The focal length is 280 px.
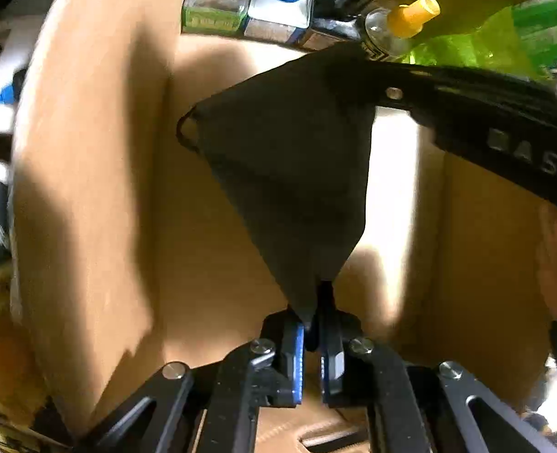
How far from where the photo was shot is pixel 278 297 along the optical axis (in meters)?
0.223

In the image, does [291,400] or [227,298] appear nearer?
[291,400]

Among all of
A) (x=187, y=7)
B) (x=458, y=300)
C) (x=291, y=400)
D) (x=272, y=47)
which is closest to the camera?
(x=291, y=400)

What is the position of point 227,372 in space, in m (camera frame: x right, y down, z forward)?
(-0.015, 0.041, 0.072)

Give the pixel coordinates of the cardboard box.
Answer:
(99, 186)

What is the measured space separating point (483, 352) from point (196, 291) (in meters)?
0.256

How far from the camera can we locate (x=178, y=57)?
0.568ft

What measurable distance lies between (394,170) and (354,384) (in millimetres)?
207

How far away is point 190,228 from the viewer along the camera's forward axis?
0.197 meters

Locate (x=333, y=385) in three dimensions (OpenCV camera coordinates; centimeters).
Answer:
(1.4, 4.5, 7.0)

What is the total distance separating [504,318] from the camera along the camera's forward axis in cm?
17.4

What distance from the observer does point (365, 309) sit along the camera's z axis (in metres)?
0.251

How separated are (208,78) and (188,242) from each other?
11.9 cm

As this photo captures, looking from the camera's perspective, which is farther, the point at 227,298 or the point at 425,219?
the point at 425,219

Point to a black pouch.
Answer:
(286,167)

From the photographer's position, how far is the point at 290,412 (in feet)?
0.570

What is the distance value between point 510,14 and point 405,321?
312 mm

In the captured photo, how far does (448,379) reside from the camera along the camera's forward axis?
0.194ft

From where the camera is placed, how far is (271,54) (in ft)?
0.622
